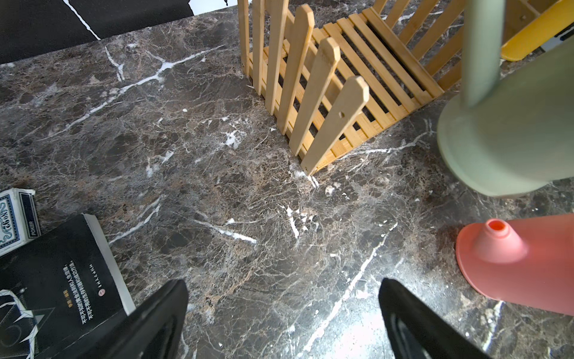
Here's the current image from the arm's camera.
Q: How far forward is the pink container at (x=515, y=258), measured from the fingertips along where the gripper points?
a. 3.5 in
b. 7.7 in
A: a
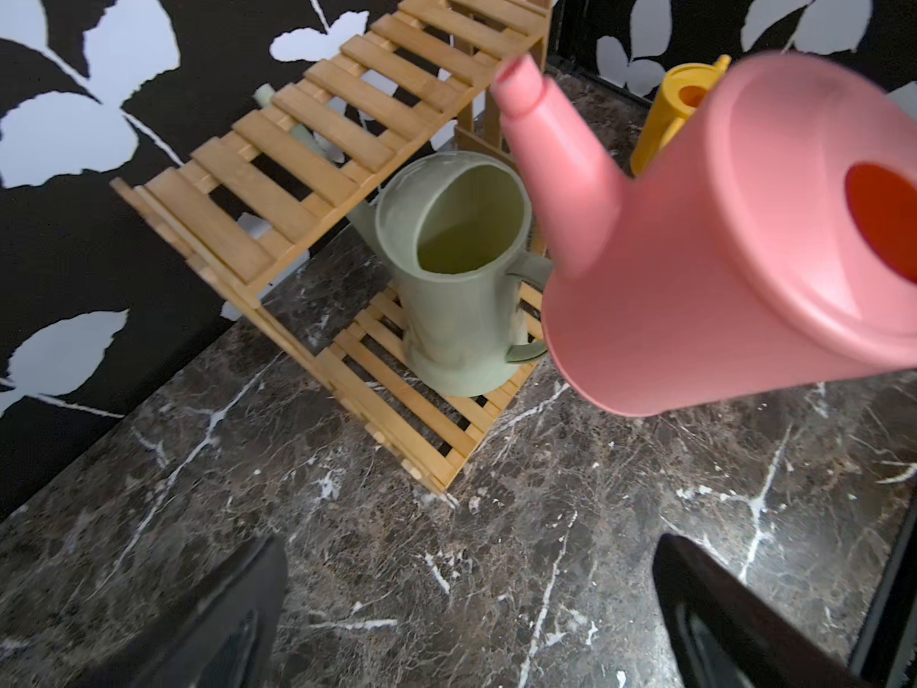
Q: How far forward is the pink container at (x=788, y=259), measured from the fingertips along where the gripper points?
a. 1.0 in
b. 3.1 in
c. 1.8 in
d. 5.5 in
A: a
